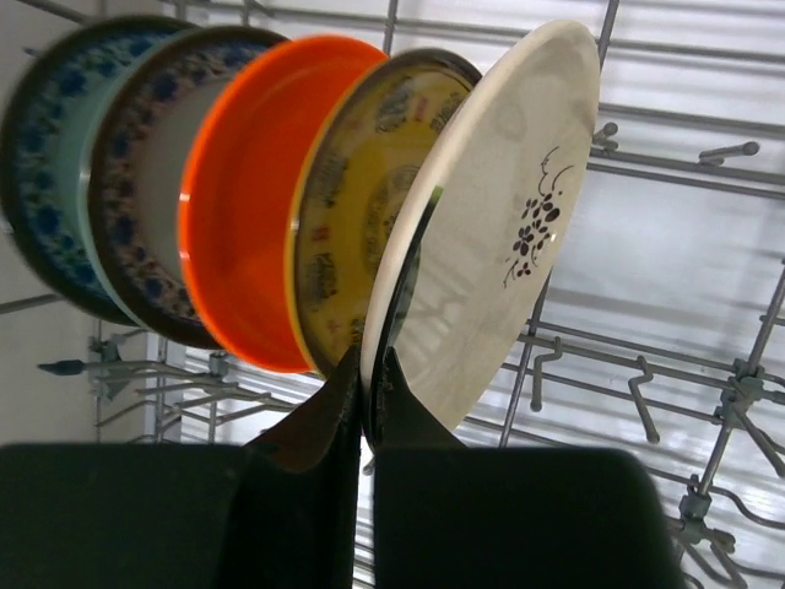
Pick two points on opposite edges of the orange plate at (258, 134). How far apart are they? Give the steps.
Real span ≈ 12.3 cm
Edge pixels: (228, 350), (302, 38)
Span in pixels = √((302 - 228)² + (350 - 38)²) = 321 px
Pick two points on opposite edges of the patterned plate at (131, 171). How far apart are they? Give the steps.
Real span ≈ 12.1 cm
Edge pixels: (136, 320), (199, 29)
Span in pixels = √((199 - 136)² + (320 - 29)²) = 298 px
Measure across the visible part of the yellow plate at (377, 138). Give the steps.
Real span ≈ 11.4 cm
Edge pixels: (295, 329), (425, 49)
Span in pixels = √((425 - 295)² + (329 - 49)²) = 309 px
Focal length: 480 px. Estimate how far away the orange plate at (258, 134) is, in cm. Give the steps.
Depth = focal length · real span / span in pixels = 480 · 12.3 / 321 = 18.4 cm
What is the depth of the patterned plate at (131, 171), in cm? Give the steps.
Depth = focal length · real span / span in pixels = 480 · 12.1 / 298 = 19.5 cm
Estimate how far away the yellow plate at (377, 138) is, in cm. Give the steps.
Depth = focal length · real span / span in pixels = 480 · 11.4 / 309 = 17.7 cm
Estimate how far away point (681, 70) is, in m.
0.248
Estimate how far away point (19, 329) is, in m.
0.254
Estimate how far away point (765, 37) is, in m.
0.236
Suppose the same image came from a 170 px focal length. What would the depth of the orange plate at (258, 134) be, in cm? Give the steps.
Depth = focal length · real span / span in pixels = 170 · 12.3 / 321 = 6.5 cm
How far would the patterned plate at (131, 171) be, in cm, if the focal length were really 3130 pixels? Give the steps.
Depth = focal length · real span / span in pixels = 3130 · 12.1 / 298 = 127.1 cm
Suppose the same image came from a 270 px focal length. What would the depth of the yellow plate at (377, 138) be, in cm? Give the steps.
Depth = focal length · real span / span in pixels = 270 · 11.4 / 309 = 10.0 cm
